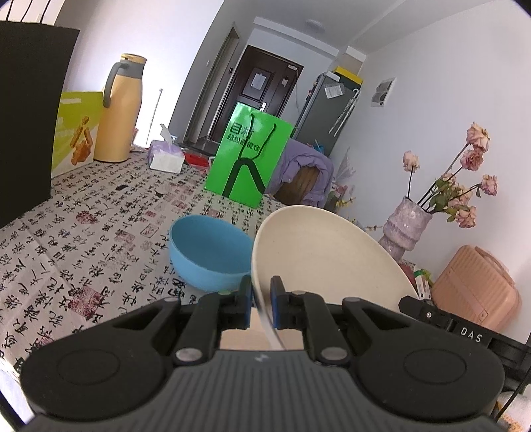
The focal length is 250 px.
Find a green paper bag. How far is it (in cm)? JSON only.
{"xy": [255, 137], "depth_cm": 68.3}
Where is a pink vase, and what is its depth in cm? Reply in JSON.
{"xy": [404, 227], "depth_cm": 73.7}
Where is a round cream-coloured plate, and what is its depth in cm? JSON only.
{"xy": [318, 252], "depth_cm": 23.4}
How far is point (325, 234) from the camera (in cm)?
24.6
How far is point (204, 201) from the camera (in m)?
0.668
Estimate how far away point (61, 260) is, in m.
0.285
